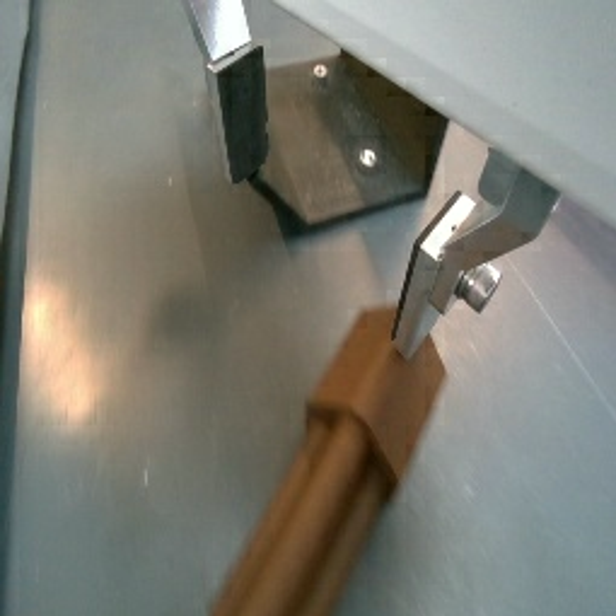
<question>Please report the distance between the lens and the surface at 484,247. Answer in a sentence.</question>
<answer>Along the camera's viewing axis, the surface at 484,247 is 9.8 centimeters out.</answer>
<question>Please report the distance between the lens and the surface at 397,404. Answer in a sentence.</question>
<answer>Along the camera's viewing axis, the surface at 397,404 is 12.7 centimeters out.</answer>
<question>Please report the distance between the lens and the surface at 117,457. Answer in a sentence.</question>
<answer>Along the camera's viewing axis, the surface at 117,457 is 14.6 centimeters out.</answer>
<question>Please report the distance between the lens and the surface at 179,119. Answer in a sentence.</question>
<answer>Along the camera's viewing axis, the surface at 179,119 is 24.6 centimeters out.</answer>
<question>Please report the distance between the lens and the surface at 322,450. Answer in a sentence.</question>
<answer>Along the camera's viewing axis, the surface at 322,450 is 12.5 centimeters out.</answer>
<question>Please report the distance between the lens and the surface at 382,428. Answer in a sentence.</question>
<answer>Along the camera's viewing axis, the surface at 382,428 is 12.2 centimeters out.</answer>
